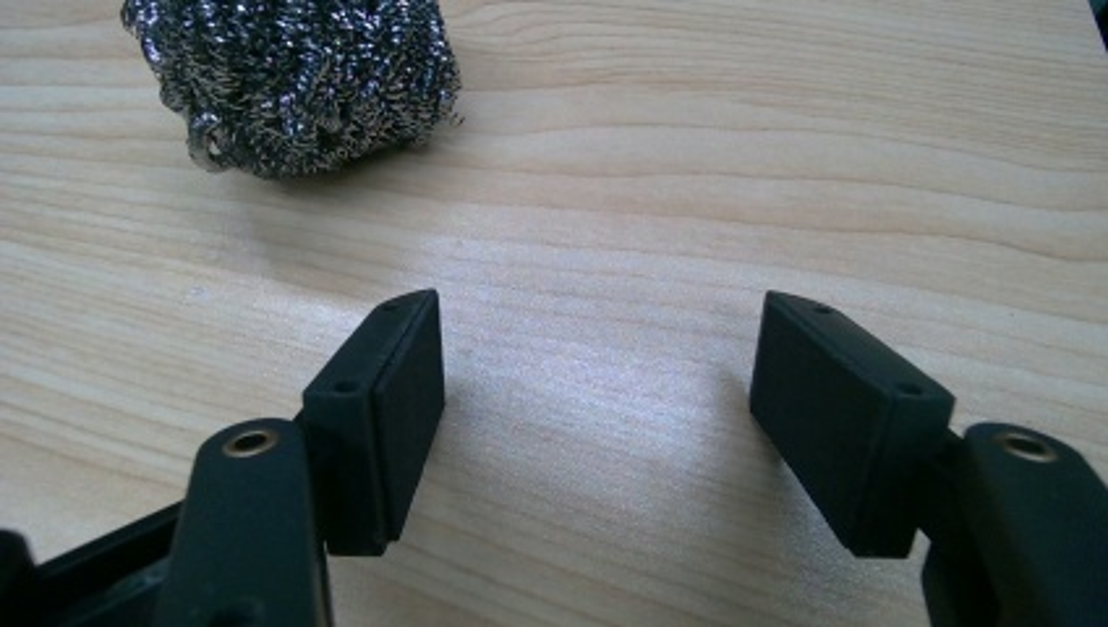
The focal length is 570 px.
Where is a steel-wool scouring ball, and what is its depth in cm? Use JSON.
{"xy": [307, 82], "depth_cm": 10.1}
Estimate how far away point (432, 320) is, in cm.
8.9
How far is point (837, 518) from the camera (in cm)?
7.3
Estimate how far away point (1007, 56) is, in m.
0.16
